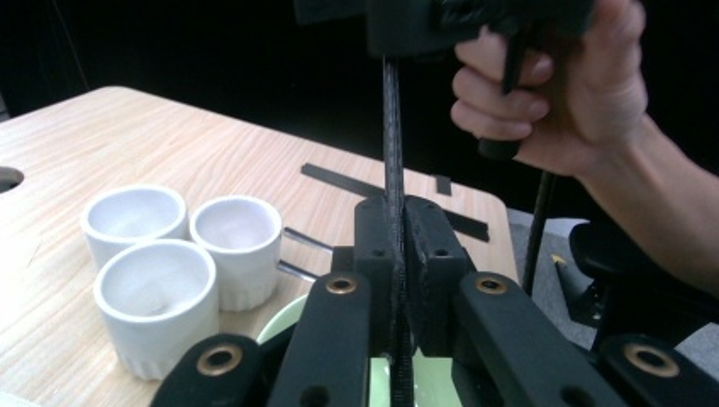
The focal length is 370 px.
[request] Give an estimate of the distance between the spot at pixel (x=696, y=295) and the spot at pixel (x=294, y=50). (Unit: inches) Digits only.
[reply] 39.3
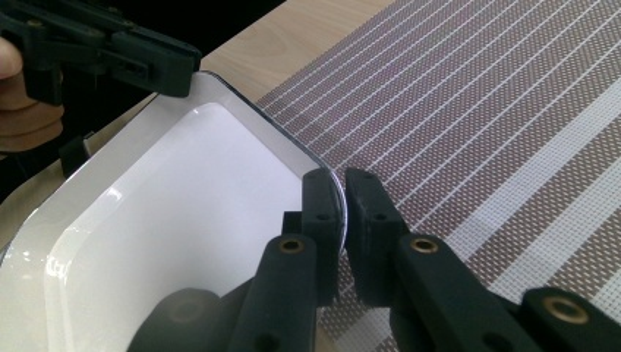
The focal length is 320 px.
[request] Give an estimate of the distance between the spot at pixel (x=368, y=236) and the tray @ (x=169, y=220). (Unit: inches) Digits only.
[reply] 5.2
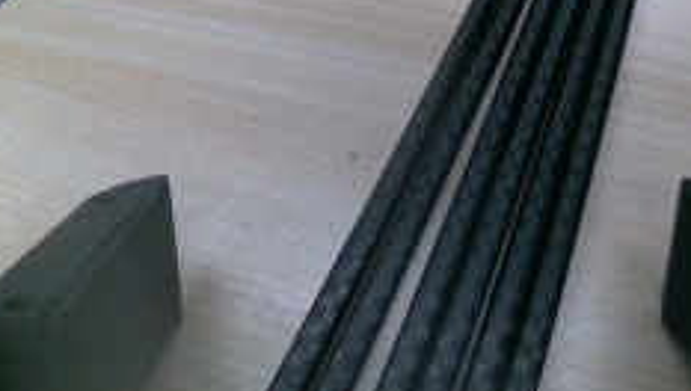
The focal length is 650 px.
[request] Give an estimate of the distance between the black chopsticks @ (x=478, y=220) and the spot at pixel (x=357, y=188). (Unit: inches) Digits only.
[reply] 0.9
